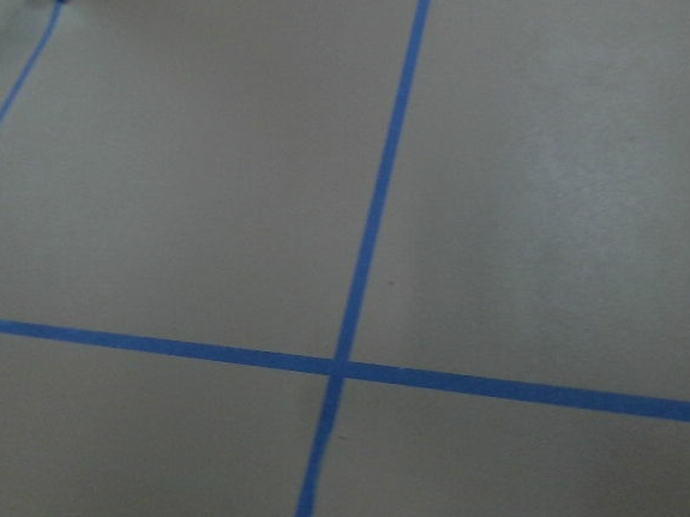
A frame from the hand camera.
Which is at less depth: point column 193, row 163 or point column 443, row 216?
Depth-wise, of point column 193, row 163 and point column 443, row 216, the nearer is point column 443, row 216.
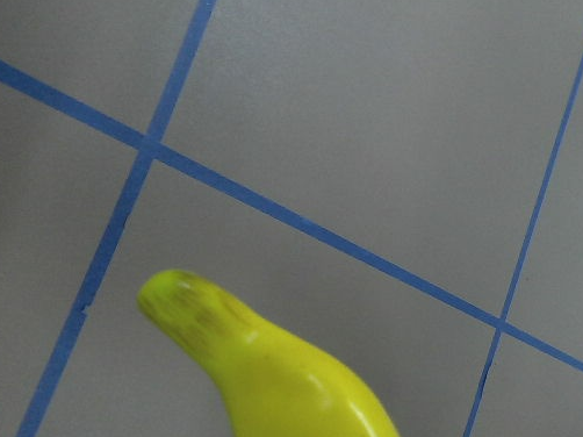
Which is at less depth: point column 518, row 346 or point column 146, row 436?
Depth-wise, of point column 518, row 346 and point column 146, row 436, the nearer is point column 146, row 436.
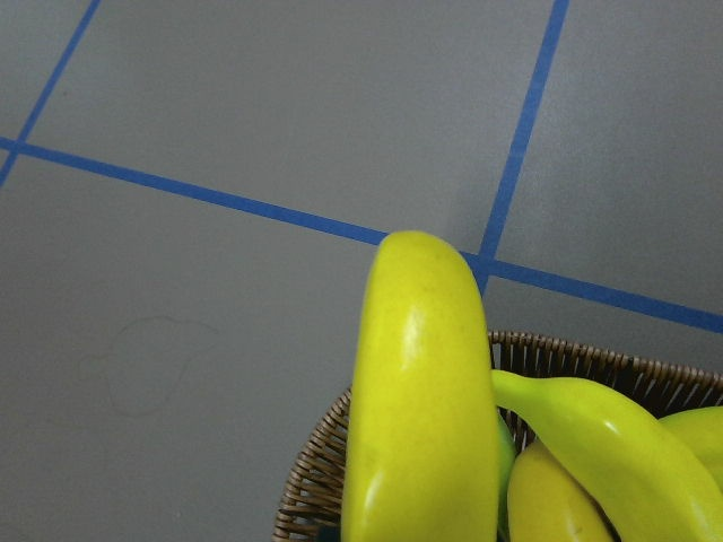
Which is at less depth: point column 428, row 282 or point column 77, row 209?
Depth-wise, of point column 428, row 282 and point column 77, row 209, the nearer is point column 428, row 282.
